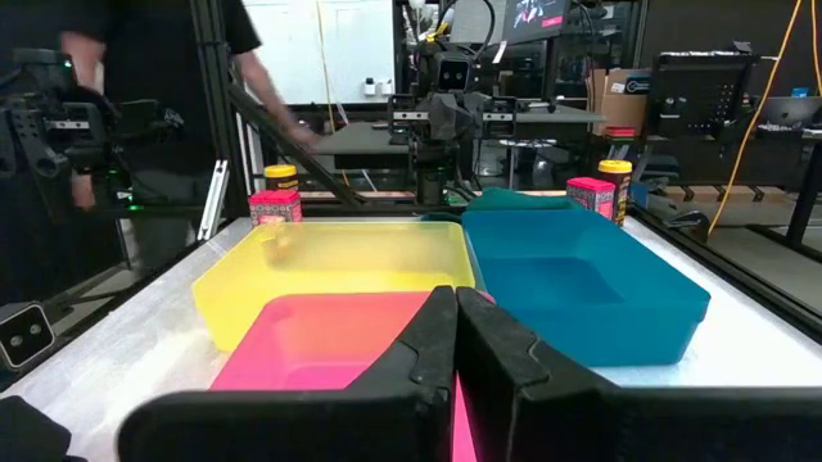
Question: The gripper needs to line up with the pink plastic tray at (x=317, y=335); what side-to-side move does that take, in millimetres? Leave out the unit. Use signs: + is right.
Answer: -97

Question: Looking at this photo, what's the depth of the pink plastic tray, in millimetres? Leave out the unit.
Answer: 366

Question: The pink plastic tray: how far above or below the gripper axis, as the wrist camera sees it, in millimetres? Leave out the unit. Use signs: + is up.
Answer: -157

